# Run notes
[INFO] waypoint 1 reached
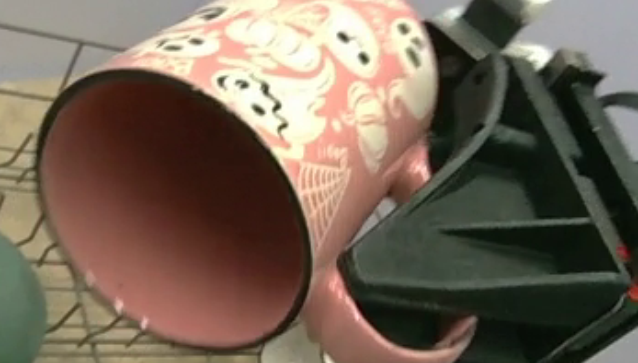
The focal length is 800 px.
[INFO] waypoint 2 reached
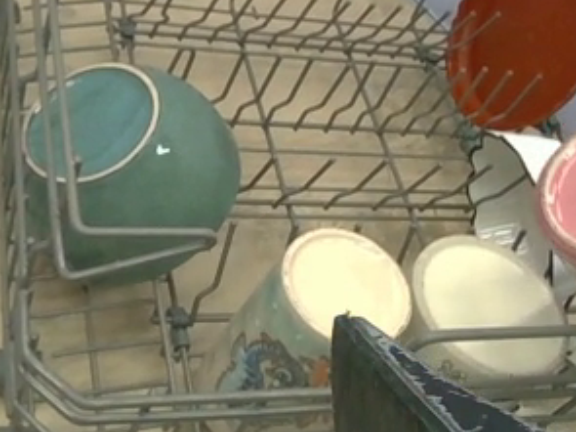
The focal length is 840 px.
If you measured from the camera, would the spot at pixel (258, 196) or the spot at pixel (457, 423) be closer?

Looks like the spot at pixel (457, 423).

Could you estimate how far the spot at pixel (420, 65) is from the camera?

I'd say 0.891 m.

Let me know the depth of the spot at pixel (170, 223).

Somewhere near 0.482 m.

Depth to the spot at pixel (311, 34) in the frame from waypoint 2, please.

Approximately 0.873 m.

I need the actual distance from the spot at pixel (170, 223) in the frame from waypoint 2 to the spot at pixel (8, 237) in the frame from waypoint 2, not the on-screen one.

Just about 0.175 m.

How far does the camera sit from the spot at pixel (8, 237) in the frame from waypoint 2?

I'd say 0.593 m.

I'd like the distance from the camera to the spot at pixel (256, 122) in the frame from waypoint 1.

Its depth is about 0.189 m.

